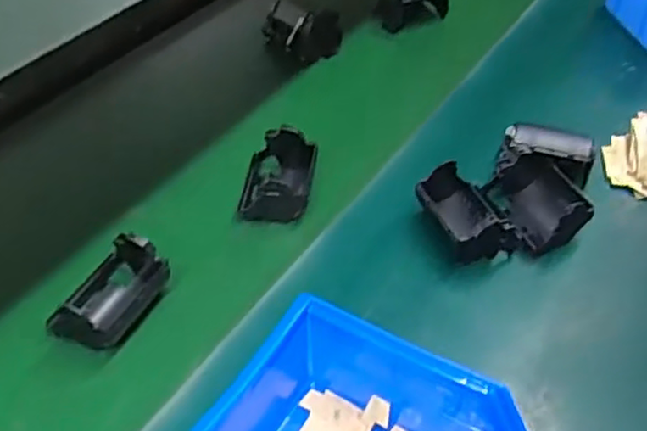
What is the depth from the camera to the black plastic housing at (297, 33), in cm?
65.6
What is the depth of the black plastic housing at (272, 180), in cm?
51.3
